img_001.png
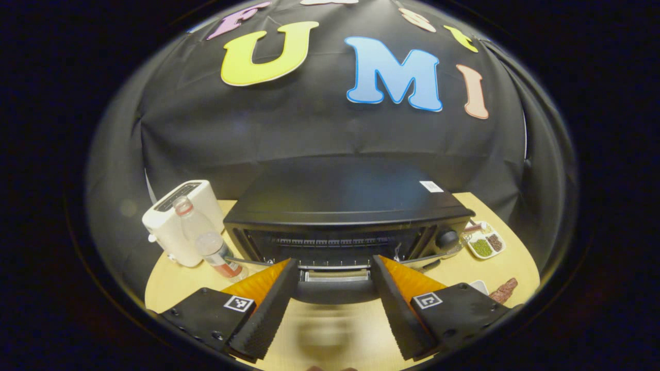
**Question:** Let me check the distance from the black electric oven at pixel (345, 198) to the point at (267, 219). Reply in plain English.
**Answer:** The actual distance between the black electric oven at pixel (345, 198) and the point at (267, 219) is close to 104 mm.

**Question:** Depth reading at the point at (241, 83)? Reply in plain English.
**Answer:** The photo places the point at (241, 83) at a depth of 343 mm.

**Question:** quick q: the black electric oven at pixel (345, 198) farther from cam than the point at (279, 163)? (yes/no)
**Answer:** no

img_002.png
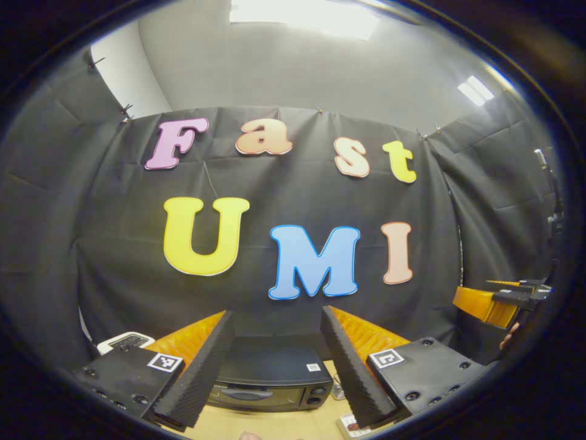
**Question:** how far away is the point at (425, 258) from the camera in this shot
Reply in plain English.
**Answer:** In camera coordinates, the point at (425, 258) has a depth of 821 mm.

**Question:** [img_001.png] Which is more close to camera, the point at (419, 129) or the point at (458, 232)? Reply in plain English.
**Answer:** From the camera's viewpoint, the closer of the point at (419, 129) and the point at (458, 232) is the point at (458, 232).

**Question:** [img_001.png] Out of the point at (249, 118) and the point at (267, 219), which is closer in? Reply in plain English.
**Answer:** Of the point at (249, 118) and the point at (267, 219), nearest the camera position is the point at (267, 219).

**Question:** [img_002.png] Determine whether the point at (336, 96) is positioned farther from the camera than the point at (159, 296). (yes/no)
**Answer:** yes

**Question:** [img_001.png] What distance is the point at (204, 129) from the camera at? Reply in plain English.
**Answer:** The distance between the lens and the point at (204, 129) is 407 mm.

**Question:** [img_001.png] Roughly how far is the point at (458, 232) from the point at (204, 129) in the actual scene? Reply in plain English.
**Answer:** The distance separating the point at (458, 232) and the point at (204, 129) is roughly 739 mm.

